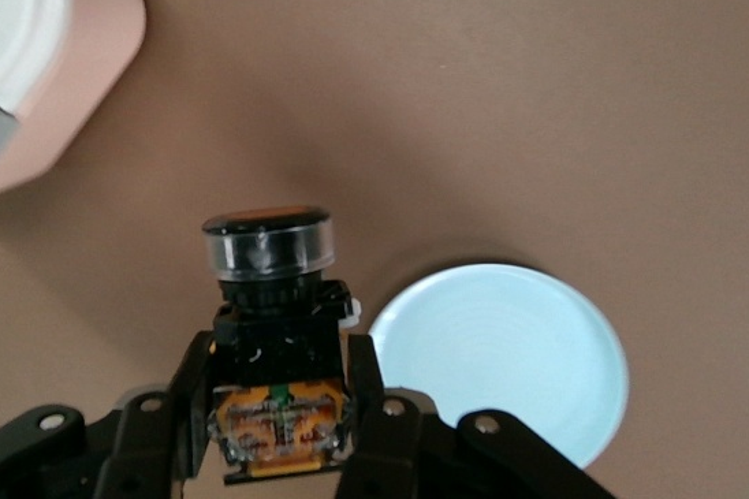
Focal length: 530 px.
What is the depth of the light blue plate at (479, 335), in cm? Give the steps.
Physical span ≈ 17.0 cm
Edge pixels: (382, 312), (626, 391)
Apparent span = √((626 − 382)² + (391 − 312)²) = 256 px
Depth = focal length × physical span / apparent span = 530 × 17.0 / 256 = 35.2 cm
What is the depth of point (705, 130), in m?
0.34
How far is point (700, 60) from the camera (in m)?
0.34
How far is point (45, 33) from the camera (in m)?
0.26
